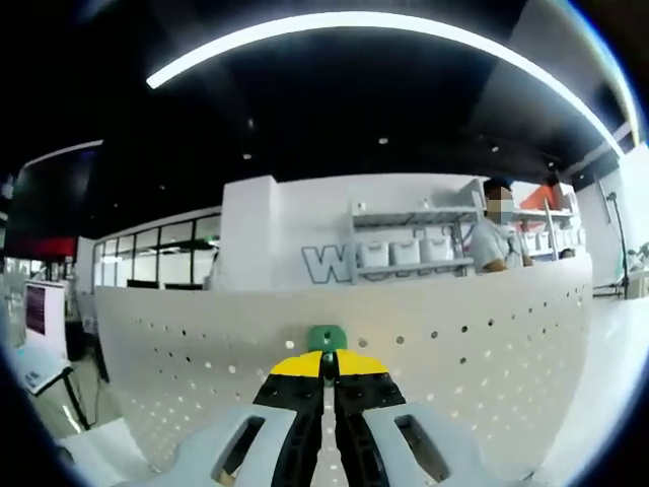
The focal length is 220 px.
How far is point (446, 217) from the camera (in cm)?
233.0
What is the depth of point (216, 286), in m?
2.28
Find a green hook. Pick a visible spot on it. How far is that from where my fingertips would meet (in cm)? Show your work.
Where the fingertips would meet: at (346, 339), depth ~ 12.8 cm
Green hook: at (328, 339), depth ~ 12.6 cm
Ahead = object depth - fingertip depth = 12.6 - 12.8 = -0.2 cm
Right of the fingertips ~ -1.2 cm
Down from the fingertips ~ 0.0 cm
Distance = sqrt(ahead**2 + right**2 + down**2) = sqrt((-0.2)**2 + (-1.2)**2 + 0.0**2) = 1.2 cm
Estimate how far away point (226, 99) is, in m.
1.44
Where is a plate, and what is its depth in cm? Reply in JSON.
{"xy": [487, 345], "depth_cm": 12.3}
